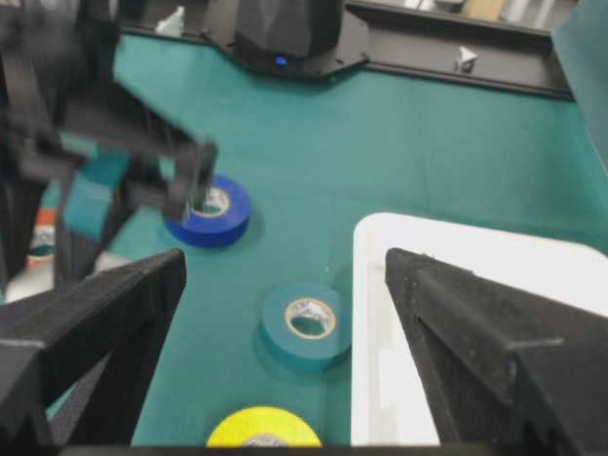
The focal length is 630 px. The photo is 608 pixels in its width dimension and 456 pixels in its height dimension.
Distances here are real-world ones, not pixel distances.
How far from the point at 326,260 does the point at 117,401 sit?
39.8cm

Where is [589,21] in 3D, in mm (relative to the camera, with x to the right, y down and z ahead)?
(334, -242, 745)

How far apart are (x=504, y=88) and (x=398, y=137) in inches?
7.48

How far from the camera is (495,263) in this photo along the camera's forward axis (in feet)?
1.693

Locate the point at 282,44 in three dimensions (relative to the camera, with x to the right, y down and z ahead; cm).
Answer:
(-2.4, -19.9, 68.9)

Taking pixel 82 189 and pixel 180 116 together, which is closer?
pixel 82 189

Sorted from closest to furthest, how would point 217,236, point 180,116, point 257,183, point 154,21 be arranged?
1. point 217,236
2. point 257,183
3. point 180,116
4. point 154,21

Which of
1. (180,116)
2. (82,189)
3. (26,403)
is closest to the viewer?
(26,403)

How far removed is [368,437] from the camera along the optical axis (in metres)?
0.365

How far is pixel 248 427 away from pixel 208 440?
2.9 cm

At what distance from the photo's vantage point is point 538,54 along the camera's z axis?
2.776ft

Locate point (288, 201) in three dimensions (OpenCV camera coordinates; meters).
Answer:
(-0.013, -0.024, 0.559)

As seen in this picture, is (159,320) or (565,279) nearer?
(159,320)

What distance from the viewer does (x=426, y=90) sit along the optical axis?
0.739 meters

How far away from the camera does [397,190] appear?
23.45 inches

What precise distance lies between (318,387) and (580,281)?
0.241m

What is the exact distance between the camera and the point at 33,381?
8.3cm

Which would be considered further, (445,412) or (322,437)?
(322,437)

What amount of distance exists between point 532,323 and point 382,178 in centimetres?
51.4

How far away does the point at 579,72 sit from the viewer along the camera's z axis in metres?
0.742

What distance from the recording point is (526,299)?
10.7 cm

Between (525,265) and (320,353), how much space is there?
19.9 cm

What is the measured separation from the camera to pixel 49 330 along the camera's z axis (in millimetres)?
94
